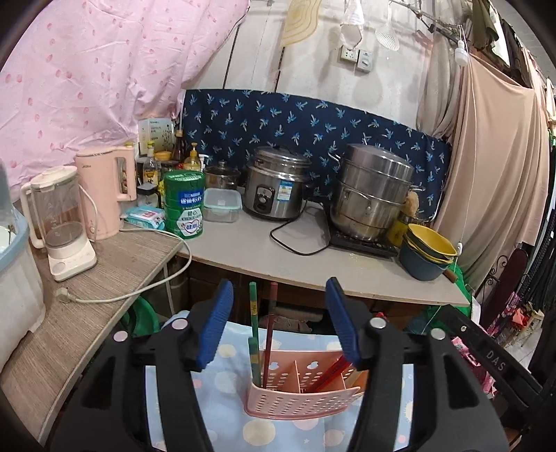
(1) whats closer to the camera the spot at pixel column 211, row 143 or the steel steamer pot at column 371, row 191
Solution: The steel steamer pot at column 371, row 191.
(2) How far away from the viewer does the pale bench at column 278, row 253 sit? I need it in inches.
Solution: 25.4 inches.
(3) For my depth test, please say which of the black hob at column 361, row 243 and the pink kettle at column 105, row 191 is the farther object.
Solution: The black hob.
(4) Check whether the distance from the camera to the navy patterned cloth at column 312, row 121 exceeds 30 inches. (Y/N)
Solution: Y.
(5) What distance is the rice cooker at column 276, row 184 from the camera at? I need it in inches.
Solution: 29.6 inches.
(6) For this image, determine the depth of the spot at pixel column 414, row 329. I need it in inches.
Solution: 31.9 inches.
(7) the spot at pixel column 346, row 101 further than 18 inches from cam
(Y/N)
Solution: Y.
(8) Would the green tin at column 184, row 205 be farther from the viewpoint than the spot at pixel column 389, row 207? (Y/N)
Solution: N.
